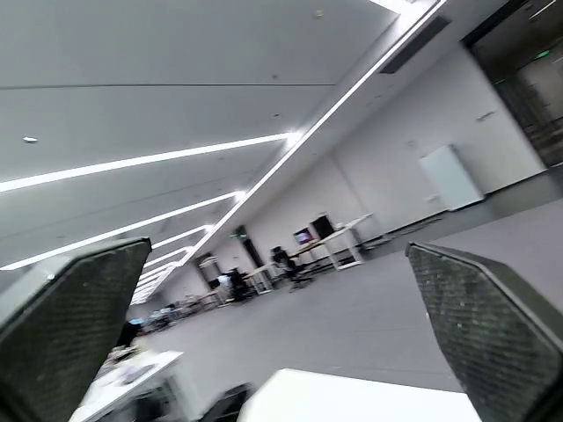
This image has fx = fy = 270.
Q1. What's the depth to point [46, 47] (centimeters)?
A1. Around 144.5 centimeters

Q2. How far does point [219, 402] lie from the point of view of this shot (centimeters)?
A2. Around 26.7 centimeters

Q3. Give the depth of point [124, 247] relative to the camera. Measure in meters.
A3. Around 0.079 meters

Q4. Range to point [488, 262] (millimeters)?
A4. Around 65 millimeters

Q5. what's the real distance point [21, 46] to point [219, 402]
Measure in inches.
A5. Around 80.9 inches

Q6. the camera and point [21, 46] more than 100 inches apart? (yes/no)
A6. No

